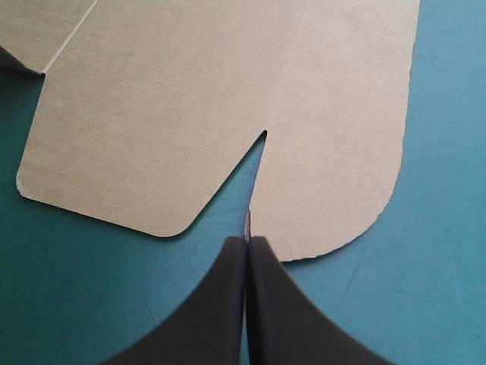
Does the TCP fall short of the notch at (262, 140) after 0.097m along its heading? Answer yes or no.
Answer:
Yes
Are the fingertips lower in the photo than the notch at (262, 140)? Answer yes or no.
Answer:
Yes
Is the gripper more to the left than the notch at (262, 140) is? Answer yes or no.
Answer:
Yes
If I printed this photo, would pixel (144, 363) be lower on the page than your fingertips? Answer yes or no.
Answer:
Yes
